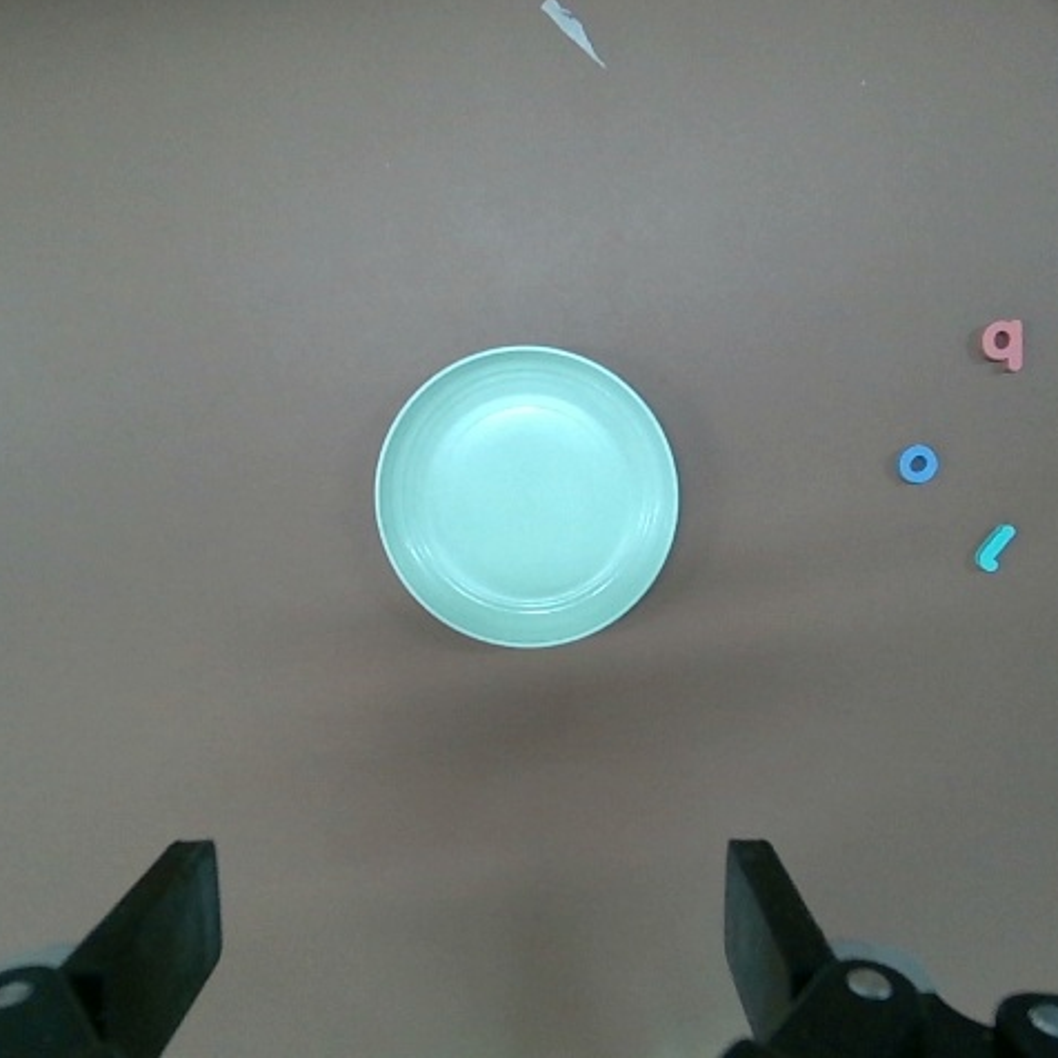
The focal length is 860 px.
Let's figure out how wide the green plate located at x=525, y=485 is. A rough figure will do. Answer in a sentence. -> The width across the green plate located at x=525, y=485 works out to 0.20 meters.
